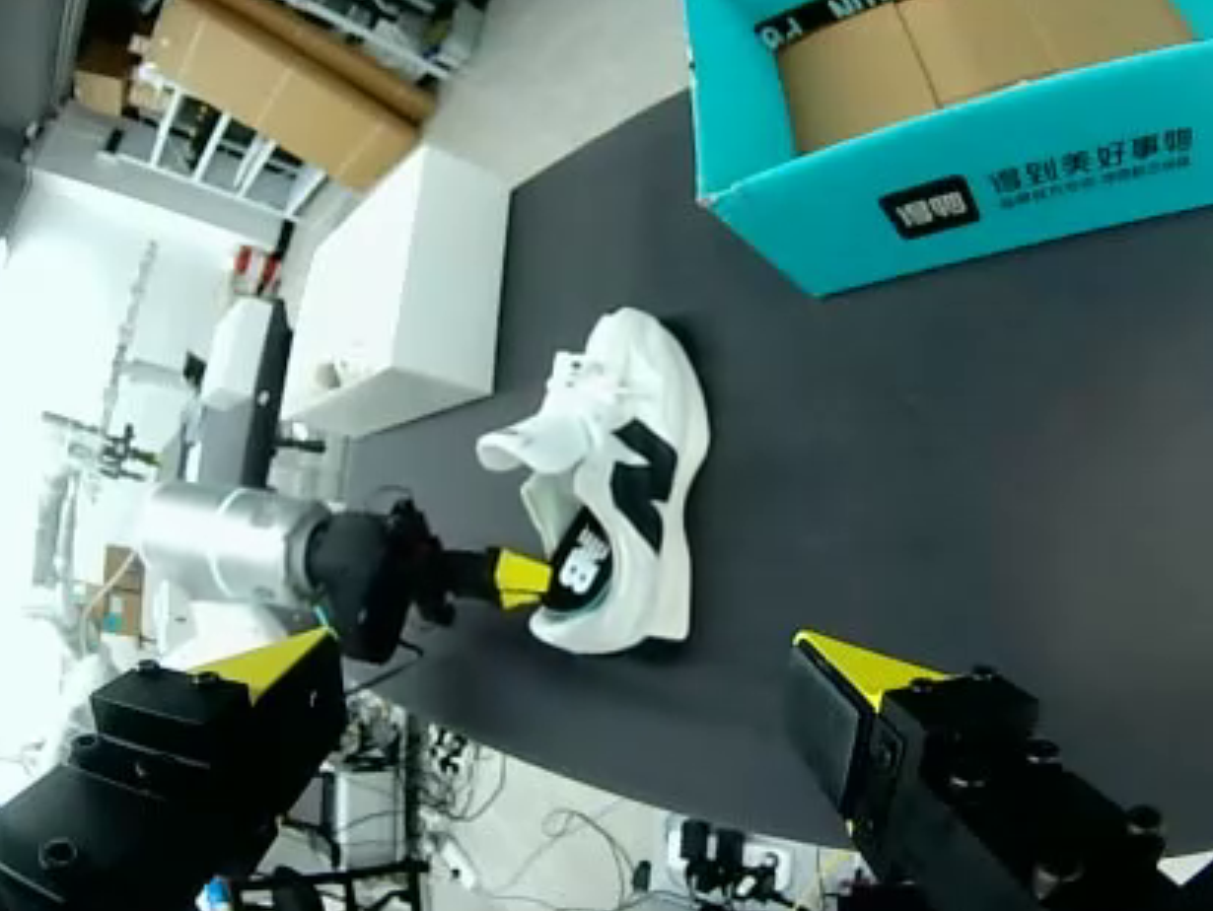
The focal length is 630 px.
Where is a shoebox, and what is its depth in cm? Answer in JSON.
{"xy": [838, 122], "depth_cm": 45.3}
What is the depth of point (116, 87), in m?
3.267
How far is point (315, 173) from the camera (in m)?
4.345
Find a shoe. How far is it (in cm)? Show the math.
Position in the image: (613, 448)
Edge pixels: (568, 353), (656, 636)
Size in pixels = sqrt((656 - 568)^2 + (636 - 353)^2) = 296 px
True size ≈ 23.8 cm
Depth = focal length * true size / size in pixels = 630 * 23.8 / 296 = 50.7 cm
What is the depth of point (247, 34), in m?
2.560
